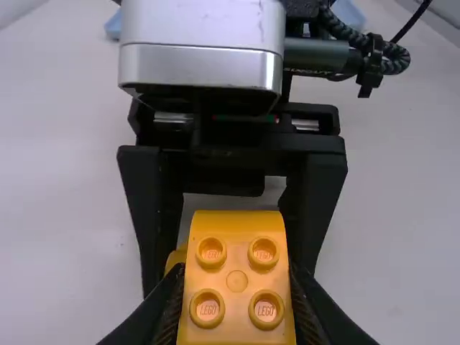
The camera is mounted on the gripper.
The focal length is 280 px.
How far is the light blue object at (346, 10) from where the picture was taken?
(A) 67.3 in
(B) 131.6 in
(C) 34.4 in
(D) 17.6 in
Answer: D
